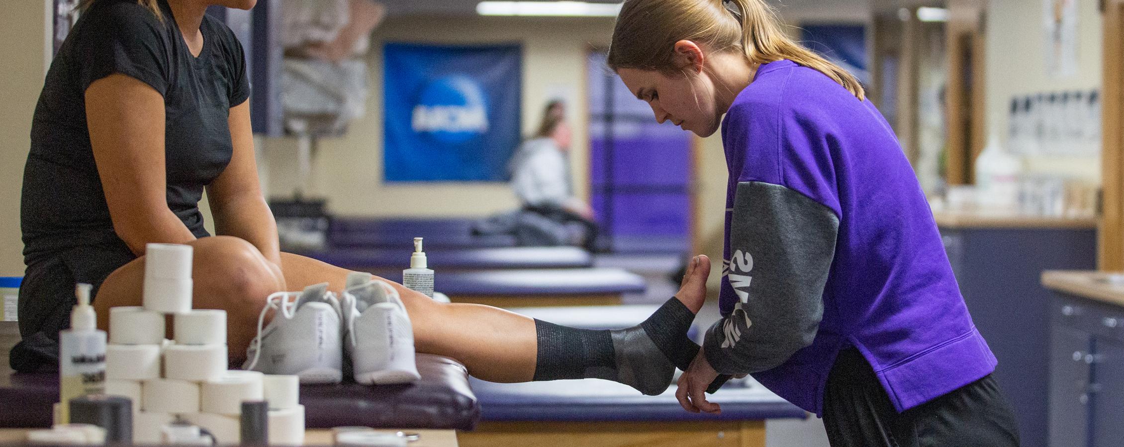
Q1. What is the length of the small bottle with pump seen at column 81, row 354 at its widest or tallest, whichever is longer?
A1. 0.6 feet

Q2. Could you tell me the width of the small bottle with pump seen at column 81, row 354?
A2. 0.2 feet

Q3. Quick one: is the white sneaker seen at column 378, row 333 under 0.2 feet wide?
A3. No

